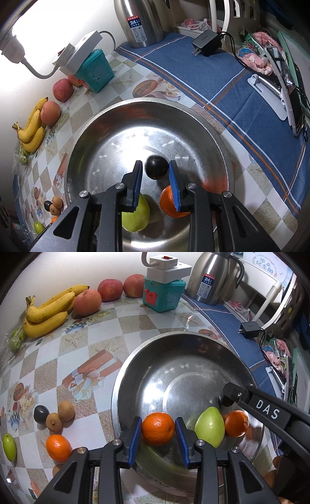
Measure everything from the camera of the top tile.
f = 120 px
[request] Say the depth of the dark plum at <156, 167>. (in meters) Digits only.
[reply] 0.115
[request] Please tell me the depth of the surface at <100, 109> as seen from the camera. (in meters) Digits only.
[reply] 0.224
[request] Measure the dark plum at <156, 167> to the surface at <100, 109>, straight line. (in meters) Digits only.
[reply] 0.177
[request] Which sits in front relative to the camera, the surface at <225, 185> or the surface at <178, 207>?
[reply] surface at <178, 207>
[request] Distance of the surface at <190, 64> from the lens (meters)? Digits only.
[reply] 0.220
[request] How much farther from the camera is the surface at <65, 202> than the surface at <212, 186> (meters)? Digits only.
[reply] 0.044
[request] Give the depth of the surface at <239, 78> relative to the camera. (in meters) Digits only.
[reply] 0.177
